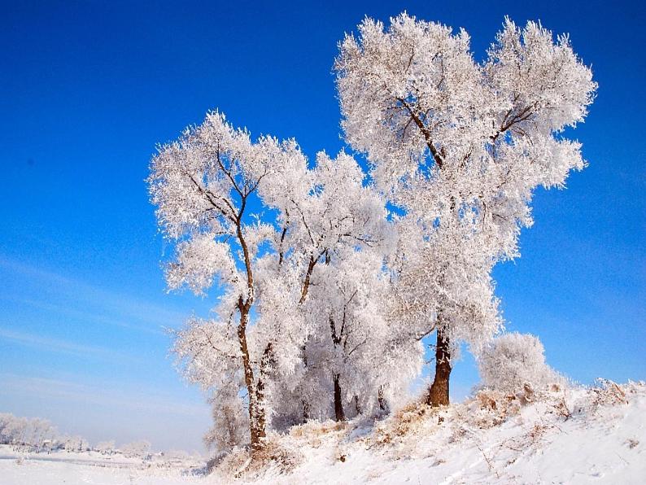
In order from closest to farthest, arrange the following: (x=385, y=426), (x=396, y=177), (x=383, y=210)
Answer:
1. (x=385, y=426)
2. (x=396, y=177)
3. (x=383, y=210)

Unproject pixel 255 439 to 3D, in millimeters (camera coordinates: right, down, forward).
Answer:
(-2539, 7464, 17281)

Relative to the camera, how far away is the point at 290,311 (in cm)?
1942

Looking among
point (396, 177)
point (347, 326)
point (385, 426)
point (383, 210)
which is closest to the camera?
point (385, 426)

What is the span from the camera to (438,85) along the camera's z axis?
1552 centimetres

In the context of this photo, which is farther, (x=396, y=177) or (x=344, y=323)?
(x=344, y=323)

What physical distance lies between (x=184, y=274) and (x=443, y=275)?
10.3 meters

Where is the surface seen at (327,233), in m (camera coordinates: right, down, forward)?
(0.22, -0.42, 22.48)

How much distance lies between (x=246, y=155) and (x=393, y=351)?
34.6 ft

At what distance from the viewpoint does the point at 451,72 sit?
15.1 meters

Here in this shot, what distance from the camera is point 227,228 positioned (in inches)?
785

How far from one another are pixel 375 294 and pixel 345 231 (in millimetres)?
4344

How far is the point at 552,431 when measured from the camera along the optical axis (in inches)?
309

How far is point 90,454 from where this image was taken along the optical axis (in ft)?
163

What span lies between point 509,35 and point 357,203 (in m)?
9.85

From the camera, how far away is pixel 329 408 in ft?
85.0

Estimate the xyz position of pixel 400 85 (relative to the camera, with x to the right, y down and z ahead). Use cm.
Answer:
(253, -510, 1488)

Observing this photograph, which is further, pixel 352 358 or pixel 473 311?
pixel 352 358

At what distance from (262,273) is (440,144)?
12100mm

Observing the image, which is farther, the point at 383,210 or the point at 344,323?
the point at 344,323

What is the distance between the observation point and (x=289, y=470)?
13906 millimetres

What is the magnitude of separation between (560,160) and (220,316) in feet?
50.4

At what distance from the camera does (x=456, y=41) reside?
51.6 feet
